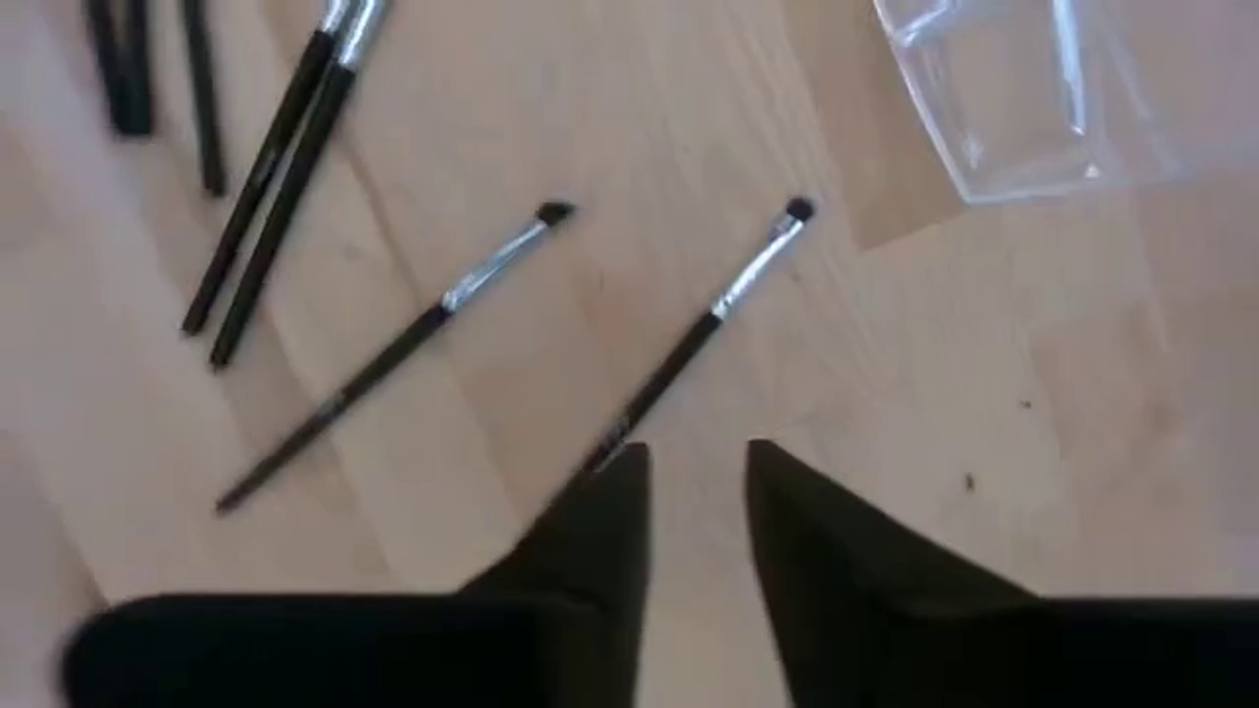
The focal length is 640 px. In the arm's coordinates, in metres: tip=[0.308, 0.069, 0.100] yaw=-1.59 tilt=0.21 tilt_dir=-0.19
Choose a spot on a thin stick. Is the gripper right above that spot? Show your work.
Thin stick: pixel (553, 215)
Spot straight below the gripper: (653, 368)
Offset right in the image ≈ -0.032 m
Offset up in the image ≈ 0.049 m
Image right, in the arm's axes = (cos(yaw), sin(yaw)) = (cos(-1.59), sin(-1.59)) = (-0.019, -1.000)
Image up, in the arm's axes = (-sin(yaw), cos(yaw)) = (1.000, -0.019)
Move = offset right × image right + offset up × image up = -0.032 × (-0.019, -1.000) + 0.049 × (1.000, -0.019) = (0.050, 0.031) m
Goal = tip + move = (0.308, 0.069) + (0.050, 0.031) = (0.358, 0.100) m
Distance to move = √(0.050² + 0.031²) = 0.059 m
Lined up (within 0.02 m)? 0.059 ≥ 0.02, so no
